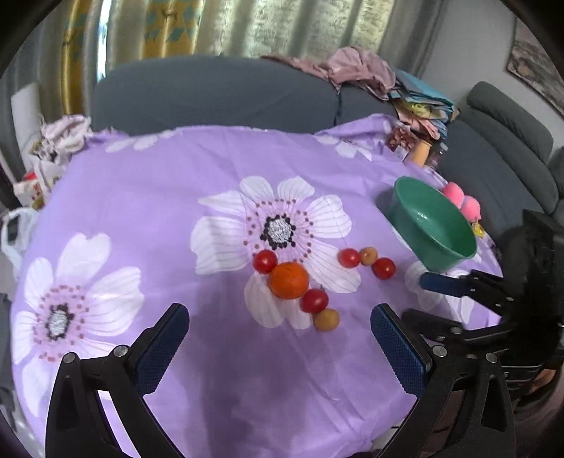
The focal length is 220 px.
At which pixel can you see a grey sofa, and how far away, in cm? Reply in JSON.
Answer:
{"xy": [212, 95], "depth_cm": 46.1}

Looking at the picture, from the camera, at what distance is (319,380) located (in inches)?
6.60

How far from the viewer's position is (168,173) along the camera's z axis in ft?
1.059

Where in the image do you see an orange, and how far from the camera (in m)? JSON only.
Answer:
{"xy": [288, 281], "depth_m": 0.218}

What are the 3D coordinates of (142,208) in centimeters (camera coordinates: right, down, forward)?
(-19.7, -4.8, 26.1)

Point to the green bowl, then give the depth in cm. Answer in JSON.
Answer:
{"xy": [434, 226], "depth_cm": 39.5}

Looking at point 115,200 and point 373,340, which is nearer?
point 373,340

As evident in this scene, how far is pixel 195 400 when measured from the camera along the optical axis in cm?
13.7

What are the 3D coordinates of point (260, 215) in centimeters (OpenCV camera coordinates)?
(-2.6, -3.5, 28.0)

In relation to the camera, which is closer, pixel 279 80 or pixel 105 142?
pixel 105 142

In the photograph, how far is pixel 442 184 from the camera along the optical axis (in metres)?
0.690

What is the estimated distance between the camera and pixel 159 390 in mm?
136

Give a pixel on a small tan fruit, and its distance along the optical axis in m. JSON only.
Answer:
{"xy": [326, 320], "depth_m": 0.208}

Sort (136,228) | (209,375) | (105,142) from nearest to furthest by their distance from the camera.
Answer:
(209,375)
(136,228)
(105,142)

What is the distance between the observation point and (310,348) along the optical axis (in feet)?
0.642

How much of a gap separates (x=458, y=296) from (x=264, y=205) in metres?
0.257

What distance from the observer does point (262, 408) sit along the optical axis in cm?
13.6

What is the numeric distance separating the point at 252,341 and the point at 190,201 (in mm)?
200

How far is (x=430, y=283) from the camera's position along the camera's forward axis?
0.176m

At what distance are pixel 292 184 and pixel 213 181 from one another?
128 millimetres

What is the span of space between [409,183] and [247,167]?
32.1 centimetres
